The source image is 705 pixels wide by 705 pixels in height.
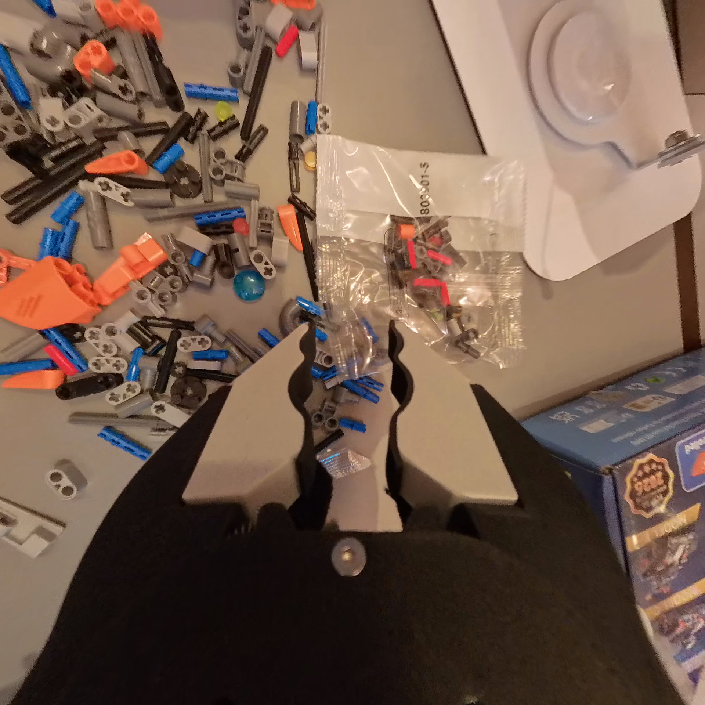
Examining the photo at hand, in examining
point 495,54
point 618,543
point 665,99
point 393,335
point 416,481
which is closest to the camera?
point 416,481

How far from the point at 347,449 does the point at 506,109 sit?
0.743ft

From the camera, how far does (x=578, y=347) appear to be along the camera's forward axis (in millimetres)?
207

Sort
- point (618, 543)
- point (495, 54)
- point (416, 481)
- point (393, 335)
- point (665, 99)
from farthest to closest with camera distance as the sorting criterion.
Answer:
1. point (665, 99)
2. point (495, 54)
3. point (618, 543)
4. point (393, 335)
5. point (416, 481)

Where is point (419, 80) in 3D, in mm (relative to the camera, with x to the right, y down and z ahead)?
(39, -156, 170)

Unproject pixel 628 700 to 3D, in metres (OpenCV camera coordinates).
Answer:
(0.034, 0.043, 0.036)

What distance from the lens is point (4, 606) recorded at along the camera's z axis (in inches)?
5.39

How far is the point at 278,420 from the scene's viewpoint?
0.261 feet

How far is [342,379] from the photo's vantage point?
0.537ft

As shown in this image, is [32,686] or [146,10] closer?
[32,686]

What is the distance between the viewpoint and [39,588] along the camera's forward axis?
140mm

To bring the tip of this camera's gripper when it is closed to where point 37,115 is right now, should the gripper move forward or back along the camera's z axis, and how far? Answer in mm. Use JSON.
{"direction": "back", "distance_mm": 25}

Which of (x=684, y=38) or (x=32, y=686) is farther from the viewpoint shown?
(x=684, y=38)

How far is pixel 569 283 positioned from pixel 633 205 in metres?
0.073

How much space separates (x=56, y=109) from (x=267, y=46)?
0.099 m

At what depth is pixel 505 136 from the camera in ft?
0.595

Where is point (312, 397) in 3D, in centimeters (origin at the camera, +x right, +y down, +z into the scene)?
(-2.2, 2.6, 16.7)

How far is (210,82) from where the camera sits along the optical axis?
146 mm

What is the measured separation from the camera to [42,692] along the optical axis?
0.039 meters

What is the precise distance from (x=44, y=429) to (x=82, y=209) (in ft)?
0.339

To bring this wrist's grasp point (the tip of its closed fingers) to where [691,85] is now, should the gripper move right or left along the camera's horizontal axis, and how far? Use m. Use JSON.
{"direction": "right", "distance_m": 0.248}

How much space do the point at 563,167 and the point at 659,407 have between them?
0.524 feet

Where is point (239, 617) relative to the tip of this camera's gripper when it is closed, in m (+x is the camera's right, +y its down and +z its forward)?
(-0.017, 0.053, -0.110)

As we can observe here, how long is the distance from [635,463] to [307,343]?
16.8cm

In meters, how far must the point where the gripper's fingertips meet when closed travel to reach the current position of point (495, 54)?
0.186

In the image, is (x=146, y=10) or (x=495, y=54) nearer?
(x=146, y=10)

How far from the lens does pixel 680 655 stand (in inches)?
6.22
